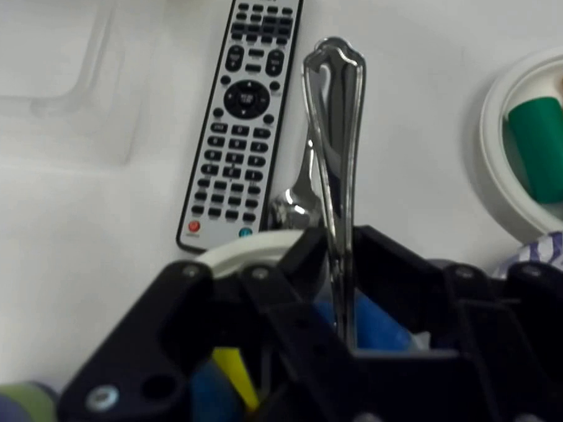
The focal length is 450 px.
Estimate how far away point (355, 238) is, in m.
0.156
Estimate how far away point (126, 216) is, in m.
0.292
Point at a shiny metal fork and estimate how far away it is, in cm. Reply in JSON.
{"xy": [336, 99], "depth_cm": 15.3}
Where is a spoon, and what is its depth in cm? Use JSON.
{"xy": [295, 207], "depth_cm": 26.8}
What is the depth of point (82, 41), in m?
0.340
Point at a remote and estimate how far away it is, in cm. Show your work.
Position in the image: (242, 119)
Edge pixels: (206, 111), (280, 126)
Apparent span = √((280 - 206)² + (126 - 111)²) = 76 px
Actual span ≈ 4.9 cm
Distance = focal length · actual span / apparent span = 450 · 4.9 / 76 = 29.0 cm
